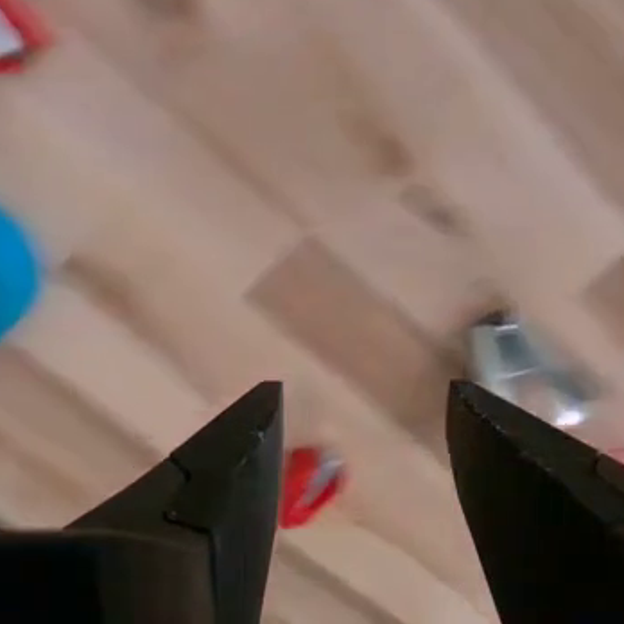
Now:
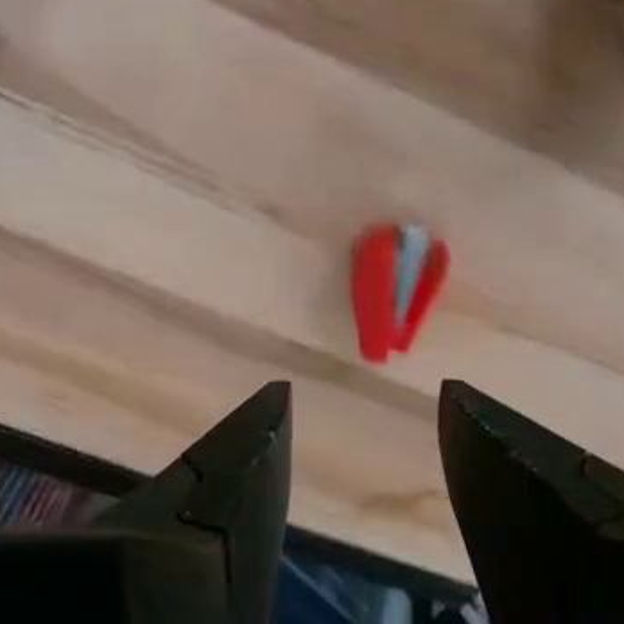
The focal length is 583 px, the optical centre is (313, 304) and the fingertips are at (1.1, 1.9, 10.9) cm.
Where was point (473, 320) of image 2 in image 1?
[341, 513]
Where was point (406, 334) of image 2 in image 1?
[306, 515]
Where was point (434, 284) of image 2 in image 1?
[333, 492]
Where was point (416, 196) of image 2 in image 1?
[335, 436]
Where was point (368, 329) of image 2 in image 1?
[285, 507]
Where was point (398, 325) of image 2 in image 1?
[305, 513]
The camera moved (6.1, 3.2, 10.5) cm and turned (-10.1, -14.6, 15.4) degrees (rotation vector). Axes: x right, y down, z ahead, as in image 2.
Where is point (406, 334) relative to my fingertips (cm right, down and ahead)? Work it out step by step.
Same point in image 1: (306, 515)
Lens distortion: small
Without the rotation = (306, 515) rotated by (10.1, 14.6, -15.4) degrees = (496, 386)
Disparity in x = 496 − 406 = 90 px
Pixels from centre = 496 − 313 = 183 px
Depth = (focal length × move right − pixels from centre × move ahead) / disparity = (583 × 6.1 − 183 × 10.5) / 90 = (3556.3 − 1921.5) / 90 = 1634.8 / 90 = 18.2 cm
Right of the camera = (x − centre x) × depth / focal length = (406 − 313) × 18.2 / 583 = 2.9 cm
Down from the camera = (y − centre y) × depth / focal length = (334 − 304) × 18.2 / 583 = 0.9 cm
From the fingertips = (right, down, depth) − fingertips = (2.9, 0.9, 18.2) − (1.1, 1.9, 10.9) = (1.8, -1.0, 7.3) cm
Between the fingers? no
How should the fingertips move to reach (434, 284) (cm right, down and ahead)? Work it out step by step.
Same point in image 1: (333, 492)
Lens distortion: small
Without the rotation = (333, 492) rotated by (10.1, 14.6, -15.4) degrees = (518, 359)
Disparity in x = 518 − 434 = 84 px
Pixels from centre = 518 − 313 = 205 px
Depth = (focal length × move right − pixels from centre × move ahead) / disparity = (583 × 6.1 − 205 × 10.5) / 84 = (3556.3 − 2152.5) / 84 = 1403.8 / 84 = 16.7 cm
Right of the camera = (x − centre x) × depth / focal length = (434 − 313) × 16.7 / 583 = 3.5 cm
Down from the camera = (y − centre y) × depth / focal length = (284 − 304) × 16.7 / 583 = -0.6 cm
From the fingertips = (right, down, depth) − fingertips = (3.5, -0.6, 16.7) − (1.1, 1.9, 10.9) = (2.4, -2.5, 5.8) cm
Between the fingers? no
